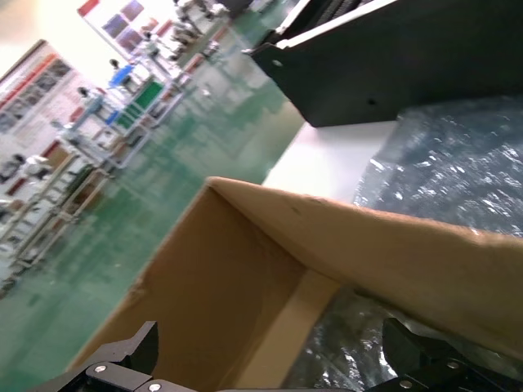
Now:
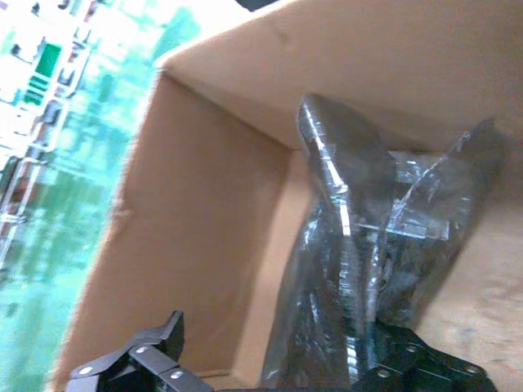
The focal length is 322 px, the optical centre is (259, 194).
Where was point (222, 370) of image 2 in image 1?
out of view
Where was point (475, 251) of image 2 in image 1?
out of view
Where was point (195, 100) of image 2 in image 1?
[230, 211]
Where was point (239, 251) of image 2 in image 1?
[229, 347]
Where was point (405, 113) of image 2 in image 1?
[393, 290]
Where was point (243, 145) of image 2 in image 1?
[261, 254]
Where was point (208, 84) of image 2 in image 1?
[242, 205]
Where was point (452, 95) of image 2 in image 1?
[427, 298]
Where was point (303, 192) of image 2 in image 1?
[303, 310]
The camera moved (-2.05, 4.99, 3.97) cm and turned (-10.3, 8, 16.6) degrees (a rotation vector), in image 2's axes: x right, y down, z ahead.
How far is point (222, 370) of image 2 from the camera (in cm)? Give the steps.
Match in image 1: out of view, so can't triangulate
Depth ≈ 30.3 cm
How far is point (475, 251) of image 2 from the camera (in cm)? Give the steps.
Match in image 1: out of view, so can't triangulate
Depth ≈ 20.0 cm
